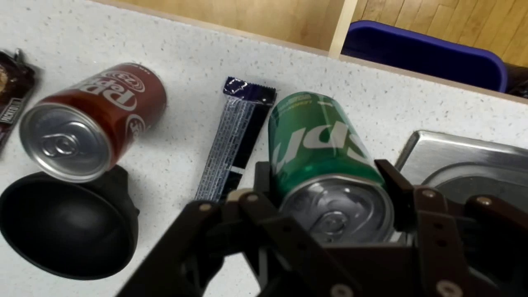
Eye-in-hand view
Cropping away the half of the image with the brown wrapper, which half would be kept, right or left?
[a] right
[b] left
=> [a] right
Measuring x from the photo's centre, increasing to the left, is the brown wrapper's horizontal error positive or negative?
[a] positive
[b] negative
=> [a] positive
